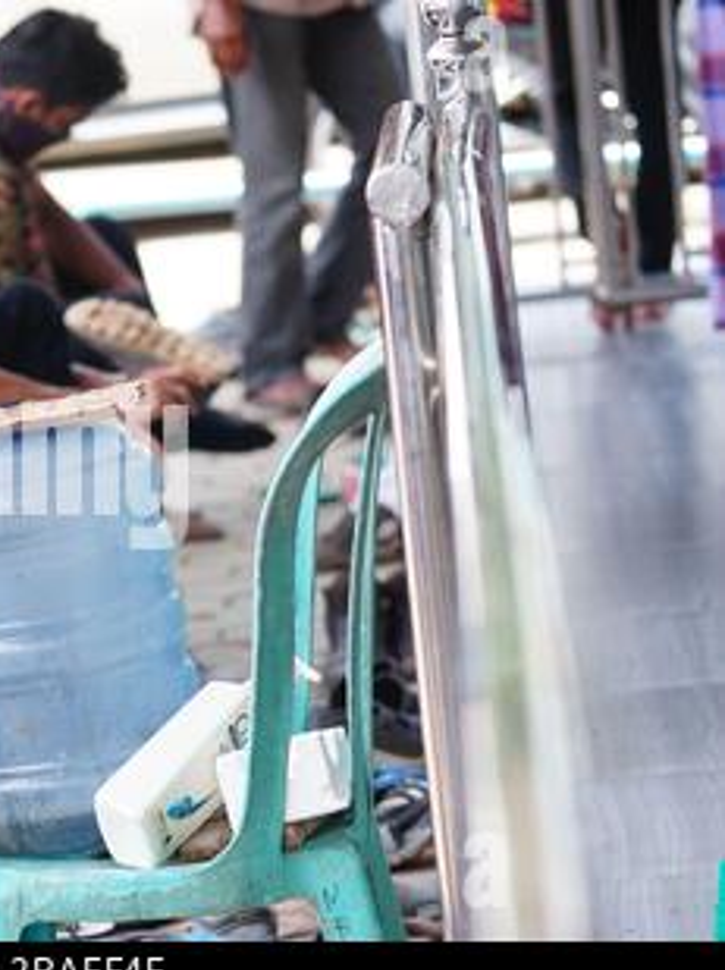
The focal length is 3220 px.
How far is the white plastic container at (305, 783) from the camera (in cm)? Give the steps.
Opposite edges: (220, 793), (351, 767)
Real size ≈ 15.8 cm
Apparent size = √((351 − 220)² + (793 − 767)²) = 134 px
Depth = focal length × real size ÷ apparent size = 3220 × 15.8 ÷ 134 = 379.7 cm
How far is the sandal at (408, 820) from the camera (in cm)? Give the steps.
Opposite edges: (400, 783), (410, 868)
Real size ≈ 13.9 cm
Apparent size = √((410 − 400)² + (868 − 783)²) = 86 px
Depth = focal length × real size ÷ apparent size = 3220 × 13.9 ÷ 86 = 520.4 cm
